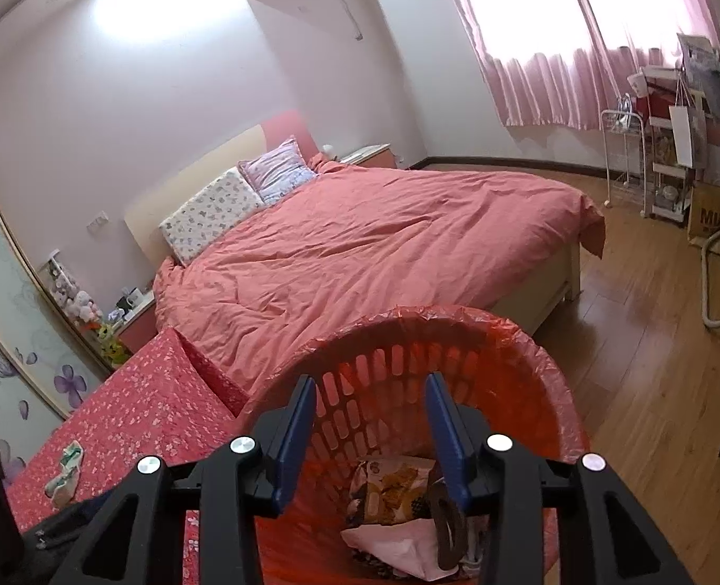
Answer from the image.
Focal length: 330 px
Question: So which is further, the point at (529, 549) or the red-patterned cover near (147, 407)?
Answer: The red-patterned cover near (147, 407) is further away.

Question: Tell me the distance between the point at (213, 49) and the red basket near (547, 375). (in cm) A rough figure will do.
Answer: That's roughly 266cm.

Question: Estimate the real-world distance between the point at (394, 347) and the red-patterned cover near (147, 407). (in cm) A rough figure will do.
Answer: My estimate is 31cm.

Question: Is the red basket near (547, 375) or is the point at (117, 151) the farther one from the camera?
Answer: The point at (117, 151) is deeper.

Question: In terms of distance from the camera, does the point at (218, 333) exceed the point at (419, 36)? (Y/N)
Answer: N

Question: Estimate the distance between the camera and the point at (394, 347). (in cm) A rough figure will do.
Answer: 30cm from the camera.

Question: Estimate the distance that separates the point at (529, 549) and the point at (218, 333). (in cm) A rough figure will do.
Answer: Roughly 99cm in a straight line.

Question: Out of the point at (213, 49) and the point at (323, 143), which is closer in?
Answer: Looks like the point at (213, 49).

